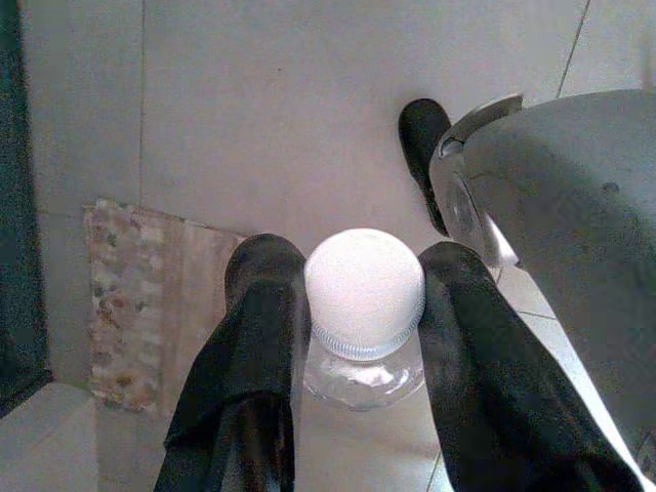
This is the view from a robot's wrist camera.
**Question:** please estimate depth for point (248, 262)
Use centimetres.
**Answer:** Approx. 9 cm.

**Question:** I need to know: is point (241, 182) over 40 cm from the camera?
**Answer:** Yep.

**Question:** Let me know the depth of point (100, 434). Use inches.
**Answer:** Approx. 33 in.

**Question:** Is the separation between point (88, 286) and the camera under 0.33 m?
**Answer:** Nope.

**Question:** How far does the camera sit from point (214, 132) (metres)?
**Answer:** Approx. 0.61 m.

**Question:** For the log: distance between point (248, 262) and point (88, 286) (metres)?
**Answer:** Approx. 0.76 m.

